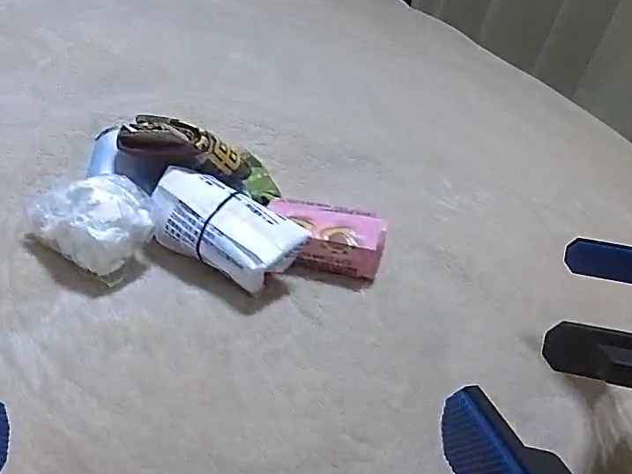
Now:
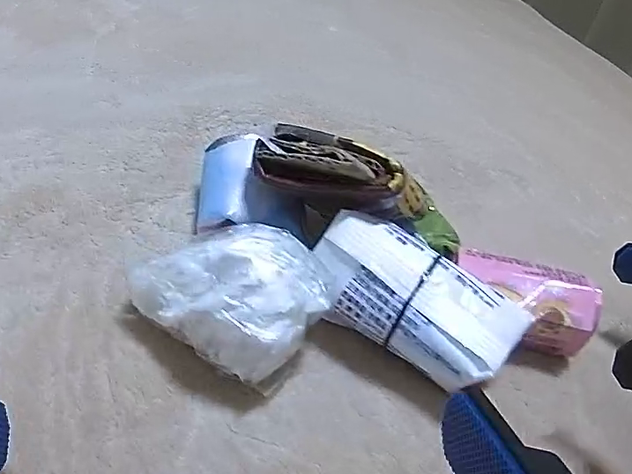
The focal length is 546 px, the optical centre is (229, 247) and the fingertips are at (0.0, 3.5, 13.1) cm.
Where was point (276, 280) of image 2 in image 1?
[108, 201]
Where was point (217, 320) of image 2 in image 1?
[73, 228]
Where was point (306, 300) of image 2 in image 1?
[130, 216]
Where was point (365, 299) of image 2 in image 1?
[181, 222]
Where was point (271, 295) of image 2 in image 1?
[103, 210]
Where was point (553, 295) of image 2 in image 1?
[339, 222]
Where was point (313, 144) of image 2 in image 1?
[151, 122]
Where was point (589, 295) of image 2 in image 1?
[375, 224]
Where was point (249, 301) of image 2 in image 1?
[90, 213]
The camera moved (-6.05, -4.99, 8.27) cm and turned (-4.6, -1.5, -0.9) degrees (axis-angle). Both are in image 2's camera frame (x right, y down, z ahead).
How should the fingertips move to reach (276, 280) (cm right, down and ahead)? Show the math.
In image 1: (108, 201)
Lens distortion: small
Corrected for the turn = (108, 201) rotated by (4.6, 1.5, 0.9) degrees = (123, 155)
Shift in x = 123 - 276 = -153 px
Pixels from centre = 123 - 229 = -106 px
Depth = (focal length * move right - pixels from centre * move ahead) / shift = (546 * (-6.05) - (-106) * 8.27) / (-153) = (-3303.3 - (-876.62)) / (-153) = -2426.68 / (-153) = 15.9 cm
Right of the camera = (x - centre x) * depth / focal length = (276 - 229) * 15.9 / 546 = 1.4 cm
Down from the camera = (y - centre y) * depth / focal length = (280 - 247) * 15.9 / 546 = 1.0 cm
From the fingertips = (right, down, depth) - fingertips = (1.4, 1.0, 15.9) - (0.0, 3.5, 13.1) = (1.4, -2.5, 2.8) cm
Would closing now pinch that exact spot? no
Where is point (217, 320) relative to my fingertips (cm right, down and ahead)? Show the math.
In image 1: (73, 228)
Lens distortion: small
Corrected for the turn = (73, 228) rotated by (4.6, 1.5, 0.9) degrees = (88, 182)
Shift in y = 182 - 320 = -138 px
Pixels from centre = 182 - 247 = -65 px
Depth = (focal length * move down - pixels from centre * move ahead) / shift = (546 * (-4.99) - (-65) * 8.27) / (-138) = (-2724.54 - (-537.55)) / (-138) = -2186.99 / (-138) = 15.8 cm
Right of the camera = (x - centre x) * depth / focal length = (217 - 229) * 15.8 / 546 = -0.3 cm
Down from the camera = (y - centre y) * depth / focal length = (320 - 247) * 15.8 / 546 = 2.1 cm
From the fingertips = (right, down, depth) - fingertips = (-0.3, 2.1, 15.8) - (0.0, 3.5, 13.1) = (-0.3, -1.4, 2.7) cm
Would closing now pinch that exact spot? no
